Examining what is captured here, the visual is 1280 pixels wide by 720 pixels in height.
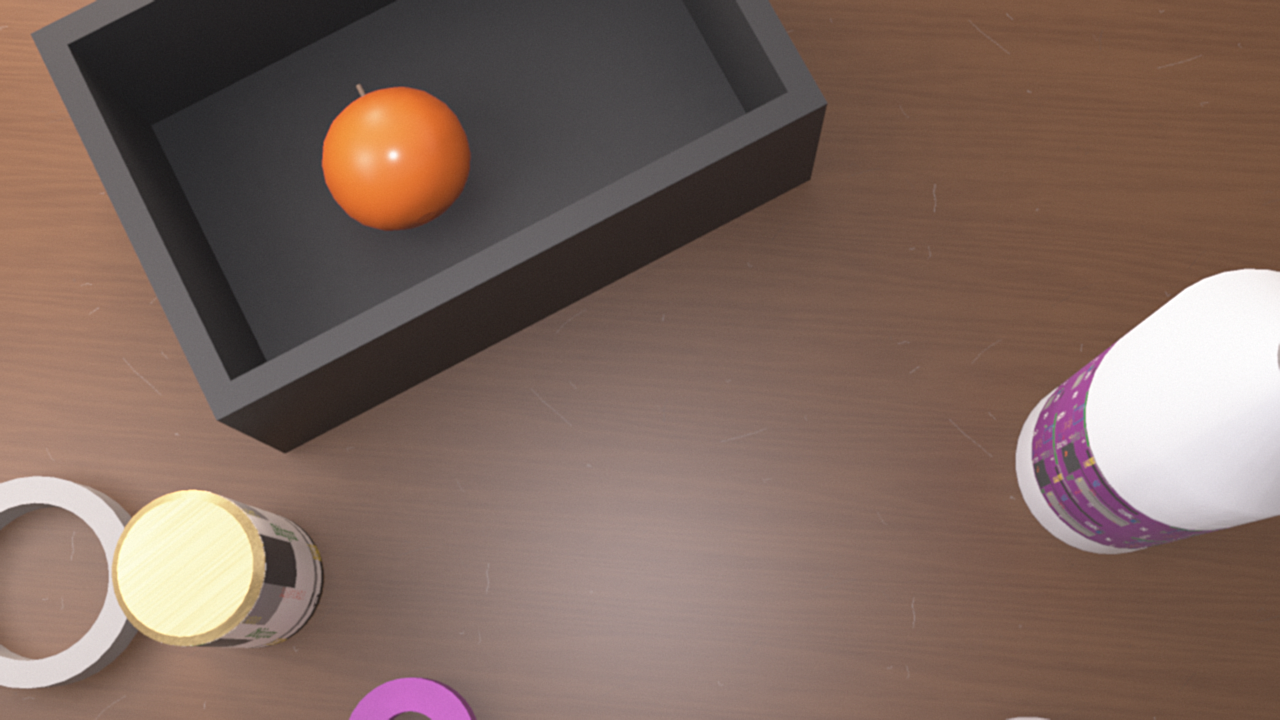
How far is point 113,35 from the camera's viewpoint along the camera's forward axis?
76.8 centimetres

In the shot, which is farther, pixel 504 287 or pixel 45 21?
pixel 45 21

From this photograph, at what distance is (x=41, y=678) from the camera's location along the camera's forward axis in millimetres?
801

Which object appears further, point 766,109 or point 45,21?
point 45,21

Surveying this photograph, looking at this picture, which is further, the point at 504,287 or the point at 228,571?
the point at 504,287

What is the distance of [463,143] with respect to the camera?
81.4 cm

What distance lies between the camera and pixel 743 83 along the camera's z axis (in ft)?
2.708

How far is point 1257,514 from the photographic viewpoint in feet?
1.943

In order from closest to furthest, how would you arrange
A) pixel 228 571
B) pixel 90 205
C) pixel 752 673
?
pixel 228 571 → pixel 752 673 → pixel 90 205

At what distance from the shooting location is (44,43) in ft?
2.478

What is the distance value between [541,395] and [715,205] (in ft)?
0.428

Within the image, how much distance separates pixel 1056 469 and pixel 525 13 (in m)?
0.361

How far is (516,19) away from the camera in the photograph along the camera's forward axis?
2.863 ft

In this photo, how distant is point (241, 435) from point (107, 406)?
7.1cm

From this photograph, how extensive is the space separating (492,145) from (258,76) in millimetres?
129

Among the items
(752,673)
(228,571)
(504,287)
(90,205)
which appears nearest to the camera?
(228,571)

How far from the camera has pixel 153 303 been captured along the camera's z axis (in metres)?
0.856

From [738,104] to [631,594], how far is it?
0.255m

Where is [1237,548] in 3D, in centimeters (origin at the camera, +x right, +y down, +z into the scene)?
(29.1, 9.2, 81.4)

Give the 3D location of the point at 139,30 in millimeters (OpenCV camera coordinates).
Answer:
(-232, -153, 775)

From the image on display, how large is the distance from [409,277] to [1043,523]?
1.110 ft

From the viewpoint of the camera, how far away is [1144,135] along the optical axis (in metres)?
0.852

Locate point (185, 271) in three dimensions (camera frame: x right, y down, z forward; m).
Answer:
(-0.205, -0.040, 0.753)
